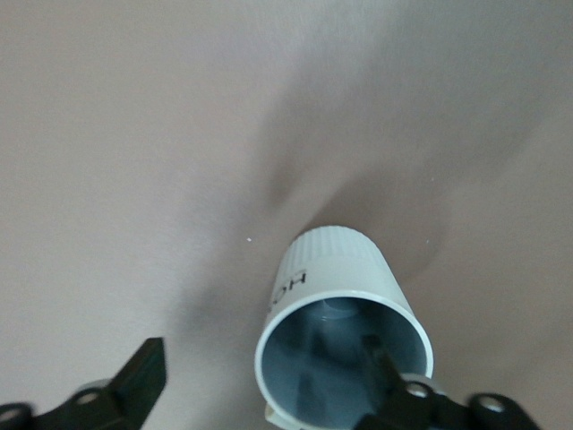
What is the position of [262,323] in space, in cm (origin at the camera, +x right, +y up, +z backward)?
(-1.9, -8.0, -25.8)

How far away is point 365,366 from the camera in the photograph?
0.14 m

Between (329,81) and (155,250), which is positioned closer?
(329,81)

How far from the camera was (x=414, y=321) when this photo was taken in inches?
5.62

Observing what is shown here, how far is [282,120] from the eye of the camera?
221 millimetres

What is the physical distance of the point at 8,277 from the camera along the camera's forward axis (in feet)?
0.86

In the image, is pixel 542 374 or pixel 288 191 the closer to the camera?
pixel 288 191

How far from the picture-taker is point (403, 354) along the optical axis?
0.551 ft

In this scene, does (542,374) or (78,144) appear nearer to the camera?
(78,144)

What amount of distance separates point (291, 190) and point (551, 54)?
17.2cm

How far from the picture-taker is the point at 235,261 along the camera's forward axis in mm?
245

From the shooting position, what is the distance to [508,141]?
0.21 m

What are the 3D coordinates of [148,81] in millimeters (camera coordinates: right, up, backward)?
(-89, 86, -218)

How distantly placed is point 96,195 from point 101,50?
93mm

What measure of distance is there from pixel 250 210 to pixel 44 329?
0.20 m

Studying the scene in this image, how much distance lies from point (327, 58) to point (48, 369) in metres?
0.32

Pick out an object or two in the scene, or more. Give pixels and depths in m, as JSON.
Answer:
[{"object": "cup", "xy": [336, 305], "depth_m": 0.233}]

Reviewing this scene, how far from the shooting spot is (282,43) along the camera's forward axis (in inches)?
8.17
